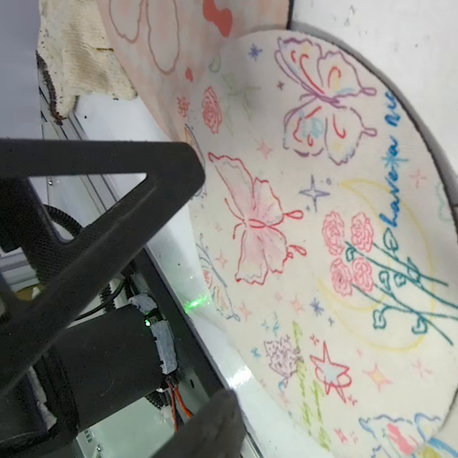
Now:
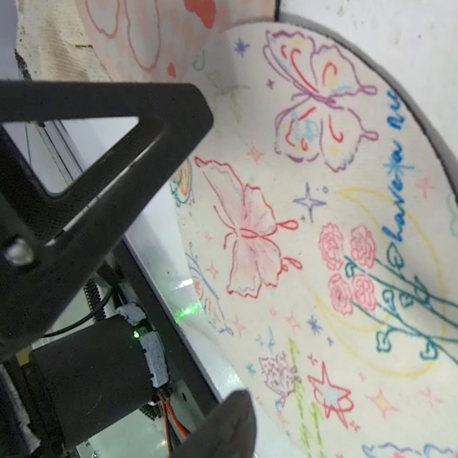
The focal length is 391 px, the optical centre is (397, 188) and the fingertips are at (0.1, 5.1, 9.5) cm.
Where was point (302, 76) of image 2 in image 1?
[309, 79]
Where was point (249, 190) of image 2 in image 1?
[258, 183]
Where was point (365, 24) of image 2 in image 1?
[369, 34]
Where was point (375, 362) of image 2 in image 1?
[372, 339]
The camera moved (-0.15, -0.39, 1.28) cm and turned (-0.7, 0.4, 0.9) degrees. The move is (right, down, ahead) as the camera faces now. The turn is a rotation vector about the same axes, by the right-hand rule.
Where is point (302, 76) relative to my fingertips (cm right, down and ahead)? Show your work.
Match in image 1: (309, 79)
Lens distortion: small
Corrected for the turn = (309, 79) rotated by (0.7, -0.4, -0.9) degrees = (304, 75)
Disparity in x = 304 - 302 = 2 px, too small to triangulate
Depth by eye ≈ 12.8 cm
Right of the camera ≈ -3.1 cm
Down from the camera ≈ -3.4 cm
Offset = (right, down, depth) - fingertips = (-3.1, -3.4, 12.8) - (0.1, 5.1, 9.5) = (-3.2, -8.5, 3.3) cm
Between the fingers? no
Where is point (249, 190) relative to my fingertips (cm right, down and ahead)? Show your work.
Match in image 1: (258, 183)
Lens distortion: small, but non-square pixels can throw off triangulation
Depth by eye ≈ 16.3 cm
Right of the camera = (x - centre x) * depth / focal length = (249 - 397) * 16.3 / 391 = -6.2 cm
Down from the camera = (y - centre y) * depth / focal length = (190 - 188) * 16.3 / 391 = 0.1 cm
Offset = (right, down, depth) - fingertips = (-6.2, 0.1, 16.3) - (0.1, 5.1, 9.5) = (-6.3, -5.0, 6.8) cm
Between the fingers? no
